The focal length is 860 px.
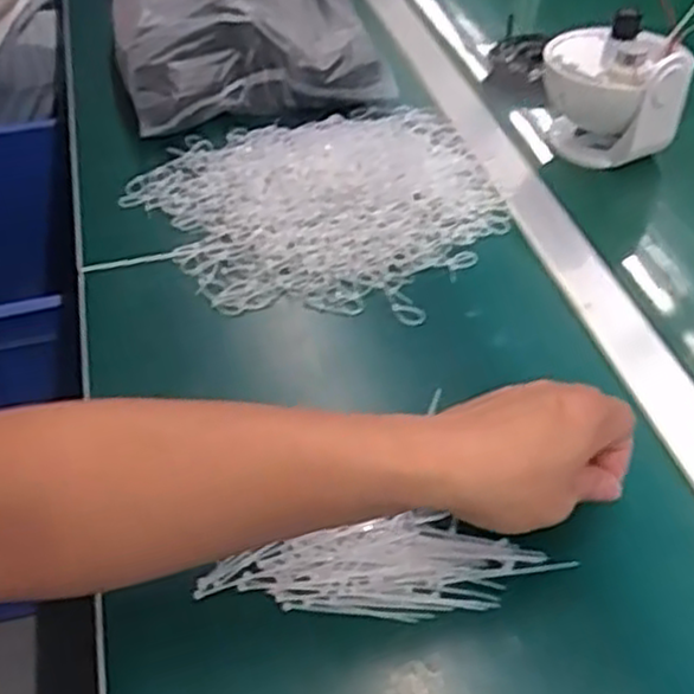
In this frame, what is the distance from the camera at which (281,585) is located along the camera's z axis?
45.1 cm

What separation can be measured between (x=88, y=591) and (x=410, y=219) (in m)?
0.406

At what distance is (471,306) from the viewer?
62.7 cm

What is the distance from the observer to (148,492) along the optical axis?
376 millimetres

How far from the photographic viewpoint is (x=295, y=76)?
32.09 inches

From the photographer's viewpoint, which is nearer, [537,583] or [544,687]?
[544,687]

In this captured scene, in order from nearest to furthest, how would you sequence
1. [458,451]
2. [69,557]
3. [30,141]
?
[69,557] < [458,451] < [30,141]

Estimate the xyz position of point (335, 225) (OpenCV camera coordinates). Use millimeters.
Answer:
(-10, -93, 687)

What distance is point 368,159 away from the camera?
73.4cm

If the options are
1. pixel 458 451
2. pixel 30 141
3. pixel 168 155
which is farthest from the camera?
pixel 30 141

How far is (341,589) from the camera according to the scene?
45.0 centimetres

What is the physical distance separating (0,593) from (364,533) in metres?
0.195

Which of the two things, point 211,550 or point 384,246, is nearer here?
point 211,550

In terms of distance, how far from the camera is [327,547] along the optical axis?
1.535 feet

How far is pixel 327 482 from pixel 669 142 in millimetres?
512

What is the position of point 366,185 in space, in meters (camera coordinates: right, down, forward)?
(0.014, -0.127, 0.710)

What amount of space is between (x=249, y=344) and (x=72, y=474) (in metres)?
0.263

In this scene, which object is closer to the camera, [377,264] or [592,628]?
[592,628]

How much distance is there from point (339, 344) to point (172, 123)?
0.304m

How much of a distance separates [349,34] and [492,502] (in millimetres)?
569

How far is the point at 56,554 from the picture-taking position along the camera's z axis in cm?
36.4

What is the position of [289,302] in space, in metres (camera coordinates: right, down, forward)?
(-0.043, -0.031, 0.639)

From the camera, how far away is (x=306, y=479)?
1.292ft
